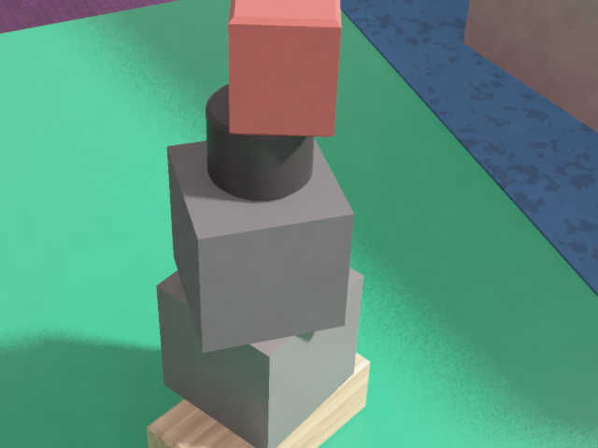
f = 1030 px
camera-to-block at pixel (283, 66) distance - 26 centimeters
depth to the spot at pixel (498, 392) - 39 centimeters
the spot at pixel (236, 2) distance to camera - 25 centimeters
